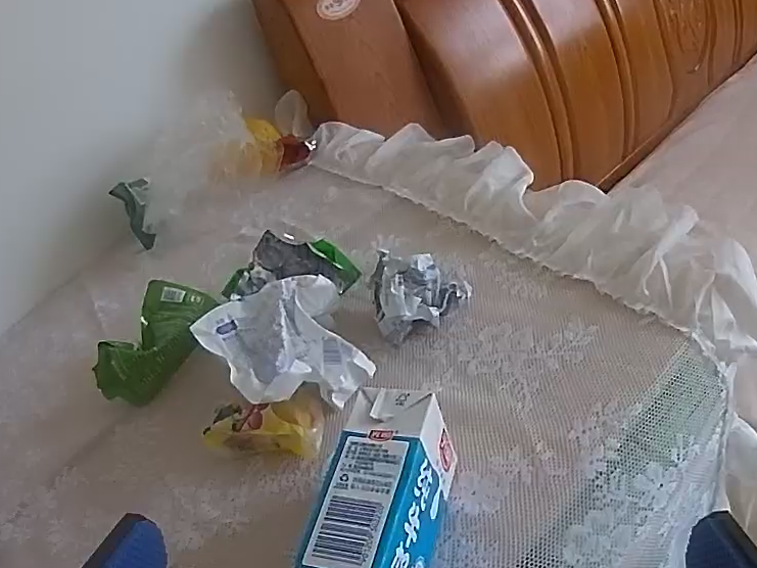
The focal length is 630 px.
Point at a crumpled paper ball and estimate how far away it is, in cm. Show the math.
Pixel: (417, 294)
Endpoints: (421, 253), (421, 327)
Apparent size = 327 - 253 = 74 px
Actual size ≈ 4.9 cm
Depth = focal length × actual size / apparent size = 630 × 4.9 / 74 = 41.7 cm
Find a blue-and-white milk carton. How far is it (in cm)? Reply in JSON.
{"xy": [381, 514], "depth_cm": 27.3}
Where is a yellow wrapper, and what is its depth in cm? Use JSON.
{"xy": [269, 427], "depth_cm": 37.2}
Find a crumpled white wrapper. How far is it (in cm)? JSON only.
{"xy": [279, 340], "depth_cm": 37.9}
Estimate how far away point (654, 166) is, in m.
1.041
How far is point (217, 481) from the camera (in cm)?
39.0
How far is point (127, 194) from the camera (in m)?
0.603
